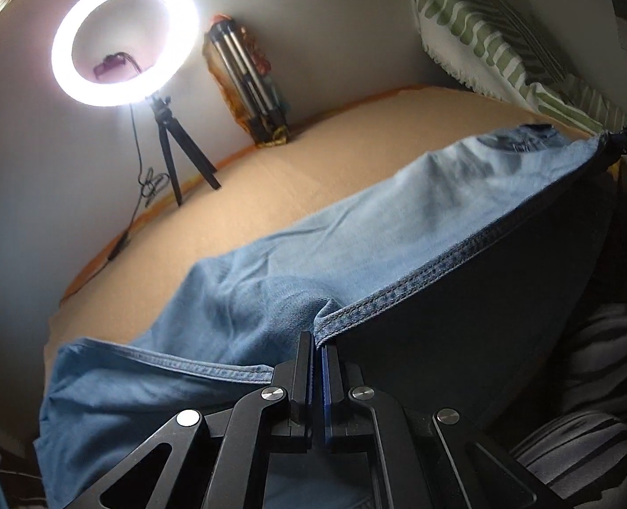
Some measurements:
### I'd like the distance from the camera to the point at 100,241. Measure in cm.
47.9

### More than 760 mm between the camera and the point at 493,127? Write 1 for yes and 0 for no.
0

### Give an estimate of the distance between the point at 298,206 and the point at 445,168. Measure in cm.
17.7

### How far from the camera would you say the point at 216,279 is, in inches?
8.6

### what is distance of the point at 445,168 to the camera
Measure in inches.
9.8

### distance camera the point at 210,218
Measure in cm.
38.3

